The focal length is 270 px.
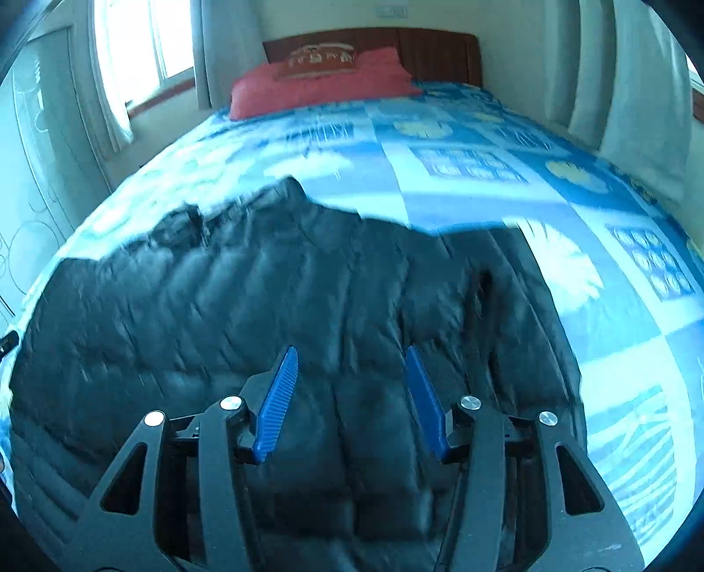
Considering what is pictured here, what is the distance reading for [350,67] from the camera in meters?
0.864

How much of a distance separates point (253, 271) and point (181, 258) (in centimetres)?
10.0

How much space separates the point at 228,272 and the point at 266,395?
173mm

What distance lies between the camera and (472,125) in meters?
0.549

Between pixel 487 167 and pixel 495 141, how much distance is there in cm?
18.0

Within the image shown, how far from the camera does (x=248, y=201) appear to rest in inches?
11.63

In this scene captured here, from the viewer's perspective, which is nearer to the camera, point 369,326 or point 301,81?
point 369,326

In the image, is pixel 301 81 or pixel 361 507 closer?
pixel 361 507

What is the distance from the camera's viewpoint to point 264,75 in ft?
3.030

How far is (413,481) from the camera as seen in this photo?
10.9cm

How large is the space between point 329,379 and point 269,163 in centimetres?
42.2

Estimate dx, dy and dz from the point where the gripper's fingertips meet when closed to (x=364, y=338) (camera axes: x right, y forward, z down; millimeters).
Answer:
(6, 40, -2)

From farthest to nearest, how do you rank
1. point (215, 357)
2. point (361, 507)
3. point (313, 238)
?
point (313, 238) > point (215, 357) > point (361, 507)

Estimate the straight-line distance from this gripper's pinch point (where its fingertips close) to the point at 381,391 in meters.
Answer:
0.035

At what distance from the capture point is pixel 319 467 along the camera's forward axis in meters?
0.119

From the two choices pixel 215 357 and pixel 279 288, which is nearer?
pixel 215 357

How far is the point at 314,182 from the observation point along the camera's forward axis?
0.355m

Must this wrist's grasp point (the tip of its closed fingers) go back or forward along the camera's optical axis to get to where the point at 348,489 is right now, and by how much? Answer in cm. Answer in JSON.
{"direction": "back", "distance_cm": 2.0}

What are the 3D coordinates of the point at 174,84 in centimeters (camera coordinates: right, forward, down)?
(-118.9, 111.2, -132.3)

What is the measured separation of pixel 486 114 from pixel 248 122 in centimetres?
83.8

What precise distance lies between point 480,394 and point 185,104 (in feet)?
6.611

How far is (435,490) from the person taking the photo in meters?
0.105

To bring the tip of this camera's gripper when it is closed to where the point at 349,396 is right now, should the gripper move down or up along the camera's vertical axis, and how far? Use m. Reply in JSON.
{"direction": "down", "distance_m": 0.029}

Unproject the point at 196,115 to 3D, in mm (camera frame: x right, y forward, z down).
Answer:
(-1014, 1274, -1091)

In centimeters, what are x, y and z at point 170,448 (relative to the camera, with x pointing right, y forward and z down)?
(-5.1, 5.2, 4.6)

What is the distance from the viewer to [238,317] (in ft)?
0.627

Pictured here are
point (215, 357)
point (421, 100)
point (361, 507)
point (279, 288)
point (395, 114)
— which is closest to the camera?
point (361, 507)
